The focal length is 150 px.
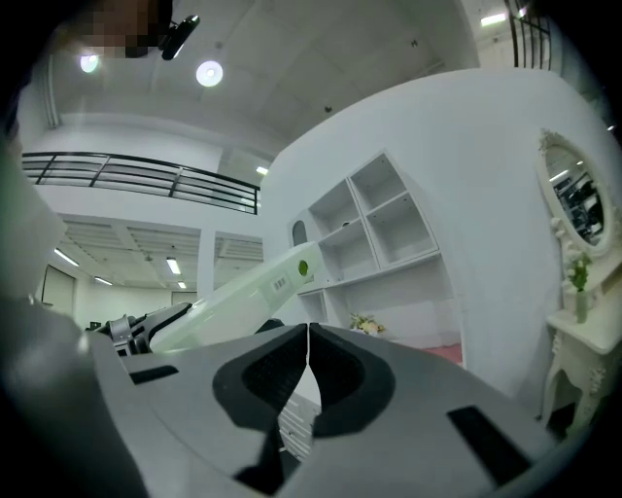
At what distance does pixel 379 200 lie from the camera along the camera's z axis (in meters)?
0.927

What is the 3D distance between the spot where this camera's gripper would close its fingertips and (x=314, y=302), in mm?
1127

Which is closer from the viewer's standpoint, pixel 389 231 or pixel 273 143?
pixel 389 231

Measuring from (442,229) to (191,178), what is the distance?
126.95 inches

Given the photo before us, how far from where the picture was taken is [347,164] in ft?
3.847

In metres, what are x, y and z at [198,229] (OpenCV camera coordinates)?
(-1.547, -0.292, 1.738)

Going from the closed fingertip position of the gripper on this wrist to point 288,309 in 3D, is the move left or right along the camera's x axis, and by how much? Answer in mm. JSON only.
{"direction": "left", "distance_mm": 246}

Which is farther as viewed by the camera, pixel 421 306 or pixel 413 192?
pixel 421 306

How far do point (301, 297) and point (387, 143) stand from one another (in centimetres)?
136.0

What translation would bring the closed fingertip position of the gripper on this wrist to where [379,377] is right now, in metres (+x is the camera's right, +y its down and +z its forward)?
(0.036, 0.000, -0.061)

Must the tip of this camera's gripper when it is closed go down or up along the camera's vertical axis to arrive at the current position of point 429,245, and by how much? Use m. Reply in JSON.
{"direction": "up", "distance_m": 0.078}

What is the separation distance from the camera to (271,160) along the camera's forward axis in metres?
3.489

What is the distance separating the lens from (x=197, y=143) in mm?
2415

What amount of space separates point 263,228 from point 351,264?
175.0 centimetres

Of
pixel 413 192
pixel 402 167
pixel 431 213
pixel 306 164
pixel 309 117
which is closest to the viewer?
pixel 413 192

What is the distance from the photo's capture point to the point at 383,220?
2.717 feet

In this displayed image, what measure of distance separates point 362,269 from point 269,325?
37.38 inches

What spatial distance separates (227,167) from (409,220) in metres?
4.167

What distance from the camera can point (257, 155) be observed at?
3255 millimetres

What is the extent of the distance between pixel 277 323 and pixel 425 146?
183.8 centimetres

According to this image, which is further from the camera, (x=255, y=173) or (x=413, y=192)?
(x=255, y=173)

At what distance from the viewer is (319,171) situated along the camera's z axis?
145.5 cm

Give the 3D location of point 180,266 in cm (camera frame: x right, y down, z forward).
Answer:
(-337.1, 41.3, 305.6)

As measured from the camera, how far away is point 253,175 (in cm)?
369.8

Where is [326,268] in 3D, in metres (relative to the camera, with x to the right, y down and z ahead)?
(0.110, 0.132, 1.009)

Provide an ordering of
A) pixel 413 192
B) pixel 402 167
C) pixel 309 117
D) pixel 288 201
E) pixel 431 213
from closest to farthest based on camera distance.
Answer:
pixel 413 192, pixel 431 213, pixel 402 167, pixel 288 201, pixel 309 117

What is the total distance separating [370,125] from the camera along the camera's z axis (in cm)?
100.4
